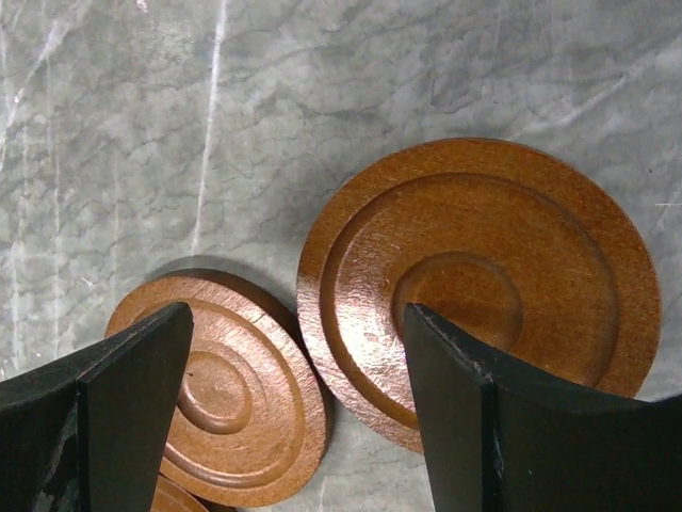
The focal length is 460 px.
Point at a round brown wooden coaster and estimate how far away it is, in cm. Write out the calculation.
Position in the image: (470, 228)
Endpoints: (302, 328), (641, 240)
Span in the image = sqrt((641 - 302)^2 + (328 - 240)^2) = 350 px
Real span: about 10.7 cm
Depth = focal length * real span / span in the image = 460 * 10.7 / 350 = 14.1 cm
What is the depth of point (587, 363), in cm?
13.8
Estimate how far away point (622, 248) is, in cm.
12.5
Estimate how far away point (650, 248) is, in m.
0.133
